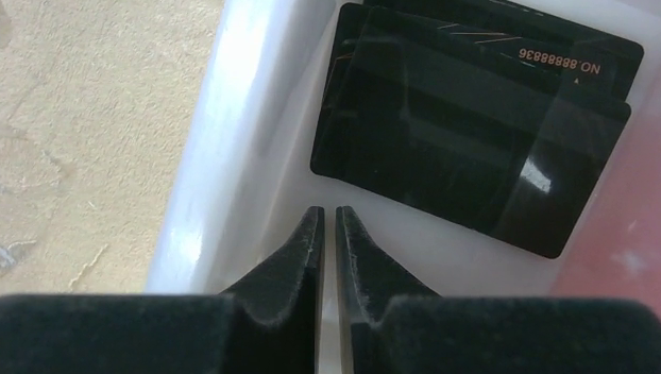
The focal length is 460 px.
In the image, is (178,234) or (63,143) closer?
(178,234)

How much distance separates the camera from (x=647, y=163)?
0.478ft

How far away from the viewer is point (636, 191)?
0.486 ft

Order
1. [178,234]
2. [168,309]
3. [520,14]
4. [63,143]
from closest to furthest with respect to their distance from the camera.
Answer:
1. [168,309]
2. [178,234]
3. [520,14]
4. [63,143]

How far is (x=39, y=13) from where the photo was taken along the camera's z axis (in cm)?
14.6

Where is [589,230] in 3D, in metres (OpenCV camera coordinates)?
(0.086, 0.014, 0.152)

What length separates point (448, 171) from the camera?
0.472ft

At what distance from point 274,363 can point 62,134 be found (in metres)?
0.141

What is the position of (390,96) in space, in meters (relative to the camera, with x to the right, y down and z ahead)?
(0.018, -0.028, 0.139)

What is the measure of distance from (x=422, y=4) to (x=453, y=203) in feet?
0.202

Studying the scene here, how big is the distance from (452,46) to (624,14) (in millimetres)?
55

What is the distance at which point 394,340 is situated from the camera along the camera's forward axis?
1.29 inches

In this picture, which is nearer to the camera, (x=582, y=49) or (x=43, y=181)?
(x=582, y=49)

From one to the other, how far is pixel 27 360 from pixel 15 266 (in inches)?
6.51

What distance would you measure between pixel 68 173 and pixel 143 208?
28mm

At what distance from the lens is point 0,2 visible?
0.146m

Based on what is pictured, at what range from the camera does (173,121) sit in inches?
5.98

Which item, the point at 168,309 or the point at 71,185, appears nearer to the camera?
the point at 168,309

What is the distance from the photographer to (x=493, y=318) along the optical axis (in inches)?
1.31

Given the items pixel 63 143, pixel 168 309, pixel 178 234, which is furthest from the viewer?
pixel 63 143

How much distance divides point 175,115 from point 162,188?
2.6cm

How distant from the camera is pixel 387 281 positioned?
0.284ft

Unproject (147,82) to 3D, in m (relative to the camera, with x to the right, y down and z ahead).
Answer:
(-0.060, -0.034, 0.149)
